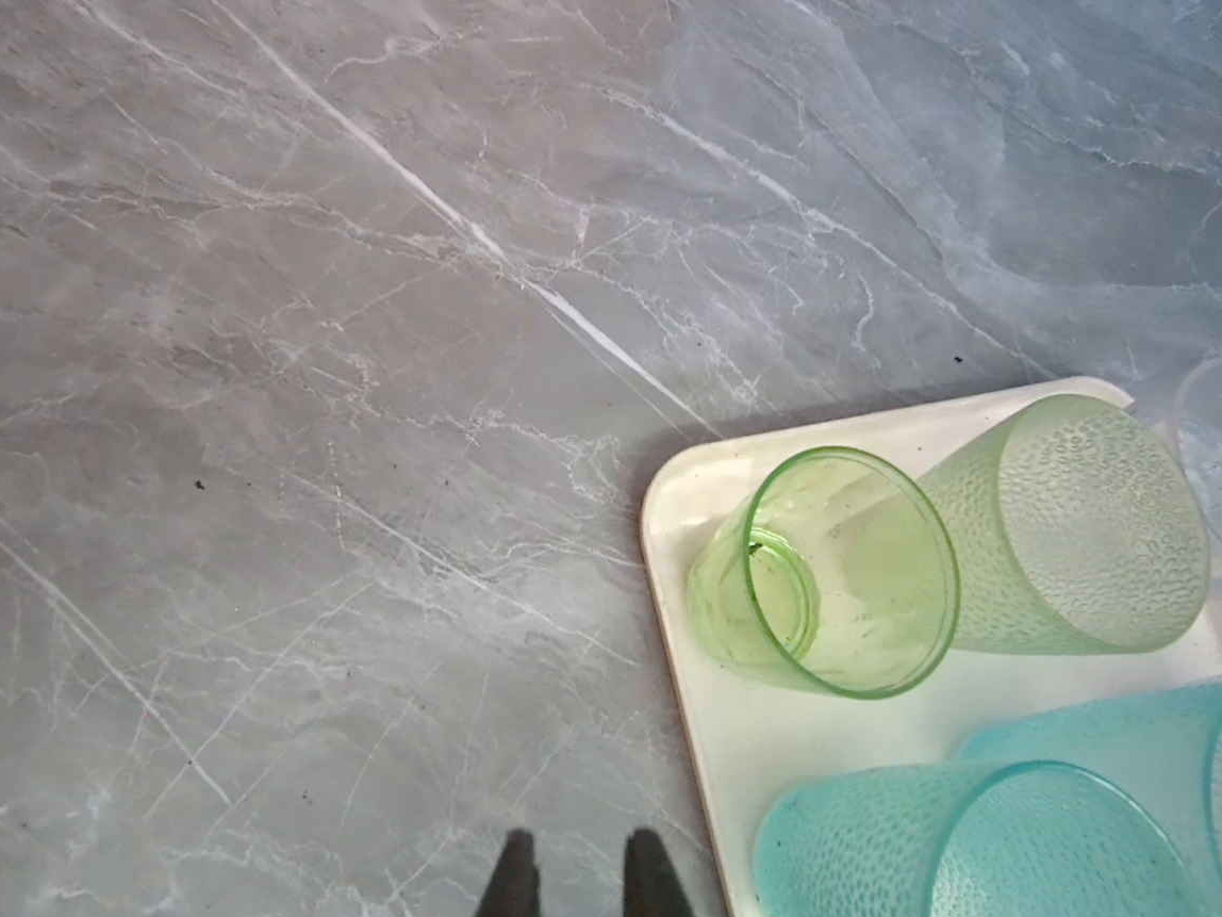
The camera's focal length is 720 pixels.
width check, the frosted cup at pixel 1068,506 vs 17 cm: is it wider no
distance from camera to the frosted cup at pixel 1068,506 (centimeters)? 22.2 cm
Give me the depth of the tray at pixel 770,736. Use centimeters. 28.0 cm
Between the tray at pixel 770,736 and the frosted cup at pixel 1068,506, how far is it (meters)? 0.130 m
